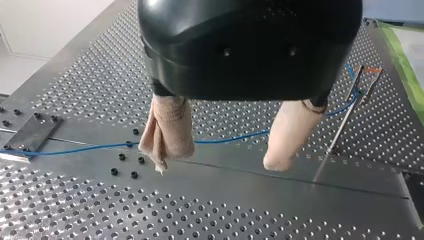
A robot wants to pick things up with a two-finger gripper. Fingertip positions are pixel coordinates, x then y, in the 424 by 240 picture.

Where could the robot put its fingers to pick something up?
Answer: [[352, 76], [377, 97]]

